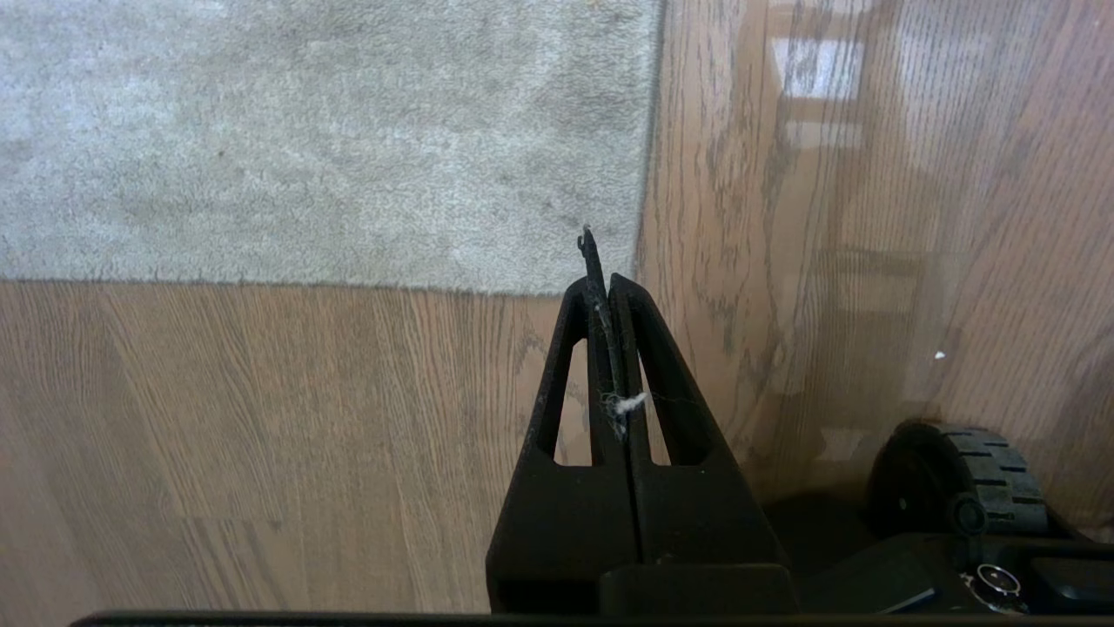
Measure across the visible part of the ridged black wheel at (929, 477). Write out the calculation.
True size ≈ 13.4 cm
Opposite edges: (870, 478), (1033, 477)
Size in pixels = √((1033 - 870)² + (478 - 477)²) = 163 px
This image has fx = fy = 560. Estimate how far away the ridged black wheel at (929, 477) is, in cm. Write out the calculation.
Depth = focal length × true size / size in pixels = 560 × 13.4 / 163 = 46.0 cm
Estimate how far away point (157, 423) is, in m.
0.58
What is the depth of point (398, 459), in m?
0.58
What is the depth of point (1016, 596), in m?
0.34
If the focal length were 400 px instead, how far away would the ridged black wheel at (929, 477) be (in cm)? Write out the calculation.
Depth = focal length × true size / size in pixels = 400 × 13.4 / 163 = 32.9 cm
